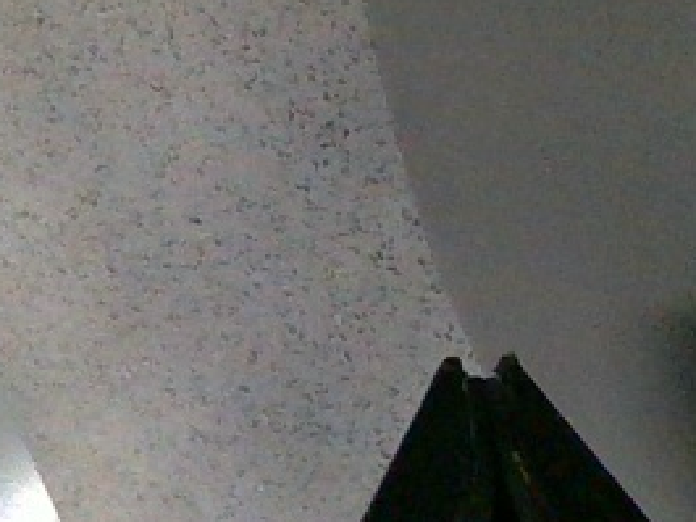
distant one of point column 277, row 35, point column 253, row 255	point column 253, row 255
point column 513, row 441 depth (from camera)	85 millimetres
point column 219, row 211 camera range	311 millimetres
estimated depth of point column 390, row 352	304 millimetres
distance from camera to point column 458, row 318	284 millimetres
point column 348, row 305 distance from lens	303 millimetres
